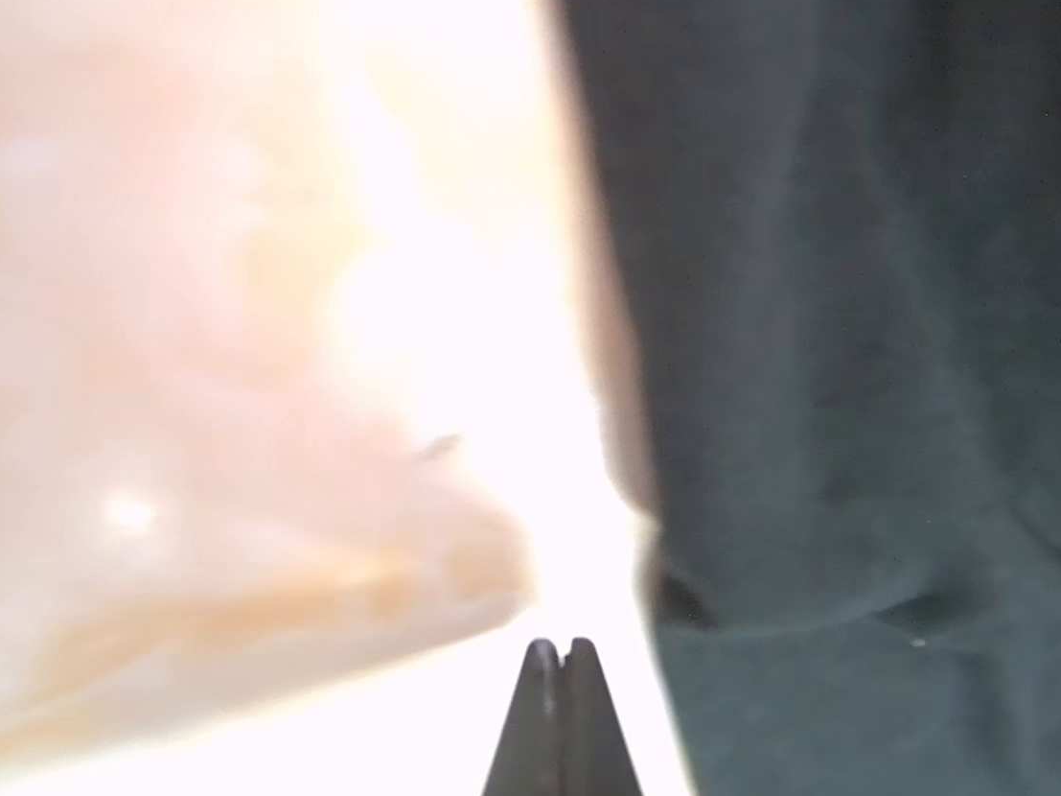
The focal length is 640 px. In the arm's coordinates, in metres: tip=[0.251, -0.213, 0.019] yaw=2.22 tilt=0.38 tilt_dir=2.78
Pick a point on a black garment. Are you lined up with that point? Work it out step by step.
Black garment: at (1036, 62)
Where the gripper would land: (527, 615)
Error right in the picture ≈ 0.075 m
Error up in the picture ≈ 0.081 m
Picture right, in the arm's axes = (cos(yaw), sin(yaw)) = (cos(2.22), sin(2.22)) = (-0.605, 0.797)
Picture up, in the arm's axes = (-sin(yaw), cos(yaw)) = (-0.797, -0.605)
Move = error right * picture right + error up * picture up = 0.075 * (-0.605, 0.797) + 0.081 * (-0.797, -0.605) = (-0.110, 0.011) m
New position = tip + move = (0.251, -0.213) + (-0.110, 0.011) = (0.141, -0.202) m
Distance to move = sqrt((-0.110)^2 + 0.011^2) = 0.111 m
Lined up (within 0.02 m)? 0.111 >= 0.02, so no
